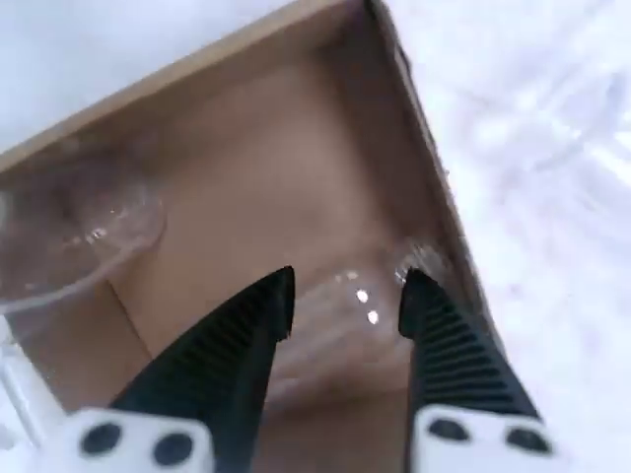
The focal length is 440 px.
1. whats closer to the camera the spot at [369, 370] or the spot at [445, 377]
In this photo, of the spot at [369, 370] and the spot at [445, 377], the one closer to the camera is the spot at [445, 377].
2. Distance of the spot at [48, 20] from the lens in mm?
The spot at [48, 20] appears at a camera distance of 165 mm.
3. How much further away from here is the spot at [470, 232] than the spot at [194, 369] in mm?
The extra depth of the spot at [470, 232] over the spot at [194, 369] is 70 mm.
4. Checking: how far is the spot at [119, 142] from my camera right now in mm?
From where the picture was taken, the spot at [119, 142] is about 173 mm away.
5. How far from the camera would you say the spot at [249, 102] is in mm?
From the viewpoint of this photo, the spot at [249, 102] is 164 mm away.
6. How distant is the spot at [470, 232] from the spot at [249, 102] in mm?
The real-world distance between the spot at [249, 102] and the spot at [470, 232] is approximately 95 mm.
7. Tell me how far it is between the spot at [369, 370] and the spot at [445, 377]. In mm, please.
The distance from the spot at [369, 370] to the spot at [445, 377] is 101 mm.
